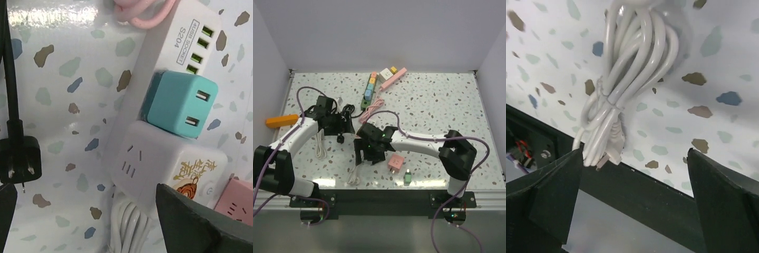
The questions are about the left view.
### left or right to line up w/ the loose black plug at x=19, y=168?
left

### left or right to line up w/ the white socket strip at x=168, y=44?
right

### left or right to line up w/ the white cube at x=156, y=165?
right

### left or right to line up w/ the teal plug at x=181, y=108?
right

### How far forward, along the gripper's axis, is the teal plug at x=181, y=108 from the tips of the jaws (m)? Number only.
0.043

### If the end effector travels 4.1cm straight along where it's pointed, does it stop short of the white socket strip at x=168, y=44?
Yes

